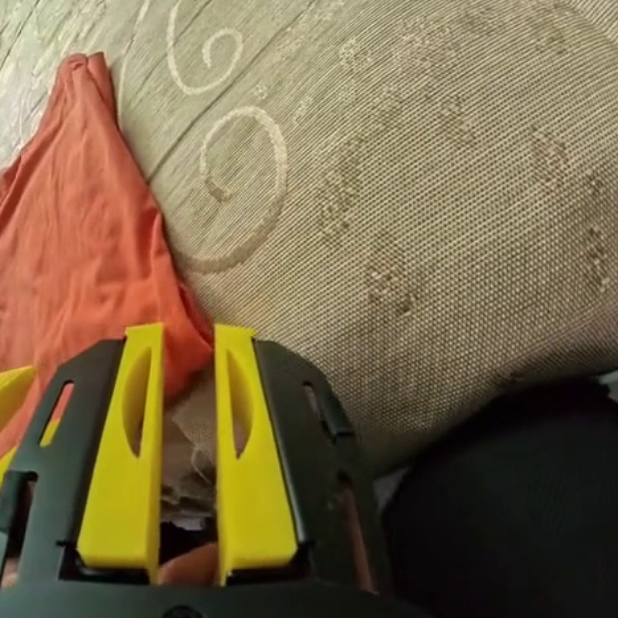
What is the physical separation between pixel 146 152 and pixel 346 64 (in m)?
0.190

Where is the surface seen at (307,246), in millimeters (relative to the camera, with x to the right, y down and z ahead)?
(0, -34, 208)

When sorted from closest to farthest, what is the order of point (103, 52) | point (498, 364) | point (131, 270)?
point (498, 364) < point (131, 270) < point (103, 52)

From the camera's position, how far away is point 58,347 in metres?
0.308

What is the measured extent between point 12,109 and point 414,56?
0.796 metres

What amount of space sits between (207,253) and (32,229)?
345mm

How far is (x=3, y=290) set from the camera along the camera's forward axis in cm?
45.0

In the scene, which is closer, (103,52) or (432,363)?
(432,363)

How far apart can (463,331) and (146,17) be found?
0.437 meters

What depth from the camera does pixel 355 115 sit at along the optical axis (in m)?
0.196

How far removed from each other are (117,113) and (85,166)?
0.066m

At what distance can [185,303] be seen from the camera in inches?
9.34

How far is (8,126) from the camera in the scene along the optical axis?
54.4 centimetres

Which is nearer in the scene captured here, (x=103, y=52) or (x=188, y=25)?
(x=188, y=25)

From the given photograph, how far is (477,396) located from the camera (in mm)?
183

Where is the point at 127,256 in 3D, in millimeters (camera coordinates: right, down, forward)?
(-141, -45, 269)

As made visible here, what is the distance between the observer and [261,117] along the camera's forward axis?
232mm

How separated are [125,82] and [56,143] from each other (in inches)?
5.89

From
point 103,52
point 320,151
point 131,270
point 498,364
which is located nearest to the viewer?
point 498,364

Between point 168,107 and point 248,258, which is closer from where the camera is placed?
point 248,258

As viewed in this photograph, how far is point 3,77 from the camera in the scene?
628 mm

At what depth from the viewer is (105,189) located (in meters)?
0.296

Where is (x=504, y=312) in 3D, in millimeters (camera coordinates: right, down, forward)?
(92, 0, 167)
